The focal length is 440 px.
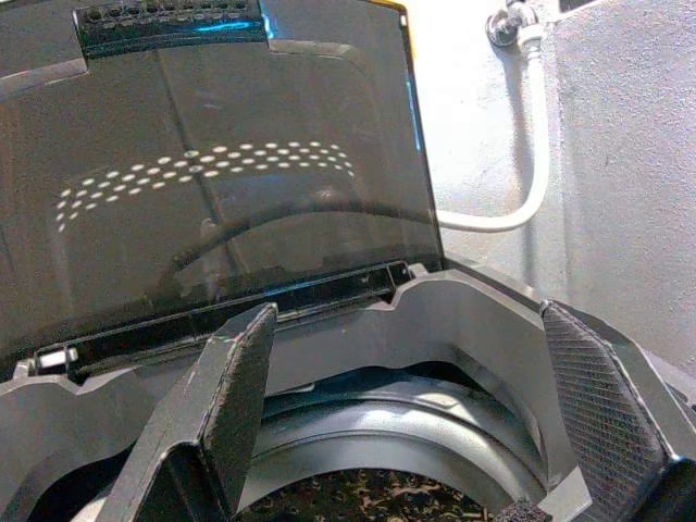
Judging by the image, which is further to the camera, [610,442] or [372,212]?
[372,212]

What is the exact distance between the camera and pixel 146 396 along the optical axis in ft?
1.280

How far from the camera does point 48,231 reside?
369 mm

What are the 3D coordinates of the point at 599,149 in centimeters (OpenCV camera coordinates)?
(37.6, -16.6, 65.4)

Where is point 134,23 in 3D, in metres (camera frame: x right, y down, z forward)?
(-0.172, -0.188, 0.345)

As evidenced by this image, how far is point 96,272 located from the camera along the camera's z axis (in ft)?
1.272

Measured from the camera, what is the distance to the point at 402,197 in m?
0.450

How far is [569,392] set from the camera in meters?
0.094

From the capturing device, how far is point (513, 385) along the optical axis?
1.153 ft

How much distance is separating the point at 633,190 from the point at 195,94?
1.935 feet

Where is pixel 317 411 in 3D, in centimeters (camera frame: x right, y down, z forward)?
(-3.8, 17.4, 49.8)

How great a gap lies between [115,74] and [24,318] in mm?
220

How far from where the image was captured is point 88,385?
14.56 inches

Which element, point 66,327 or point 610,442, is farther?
point 66,327

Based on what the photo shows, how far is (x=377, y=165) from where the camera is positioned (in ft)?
1.442

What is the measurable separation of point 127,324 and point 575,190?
2.199 feet

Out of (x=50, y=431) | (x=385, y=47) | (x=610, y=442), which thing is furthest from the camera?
(x=385, y=47)

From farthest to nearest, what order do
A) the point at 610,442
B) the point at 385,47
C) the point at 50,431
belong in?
the point at 385,47 > the point at 50,431 > the point at 610,442

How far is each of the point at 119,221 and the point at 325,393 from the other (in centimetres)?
26.5

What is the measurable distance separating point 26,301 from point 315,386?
0.273 meters

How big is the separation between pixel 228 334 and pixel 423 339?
0.366m

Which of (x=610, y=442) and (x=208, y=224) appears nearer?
(x=610, y=442)

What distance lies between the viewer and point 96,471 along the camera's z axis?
38.6cm
